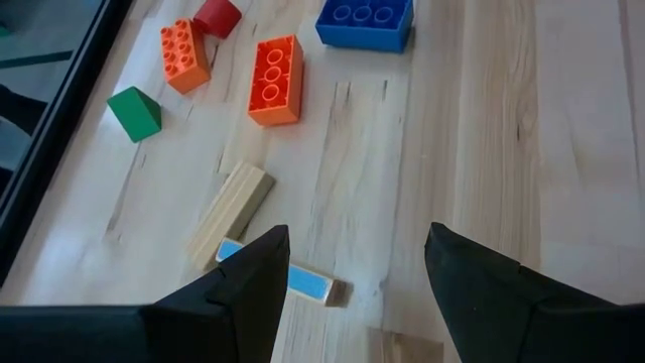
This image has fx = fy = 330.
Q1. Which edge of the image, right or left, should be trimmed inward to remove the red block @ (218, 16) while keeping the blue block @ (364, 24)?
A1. left

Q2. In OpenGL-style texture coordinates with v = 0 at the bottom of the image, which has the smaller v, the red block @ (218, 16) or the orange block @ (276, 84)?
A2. the orange block

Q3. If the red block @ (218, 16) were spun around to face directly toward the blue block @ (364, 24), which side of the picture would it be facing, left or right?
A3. right

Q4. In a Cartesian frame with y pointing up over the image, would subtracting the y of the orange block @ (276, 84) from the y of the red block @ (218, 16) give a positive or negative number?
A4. positive

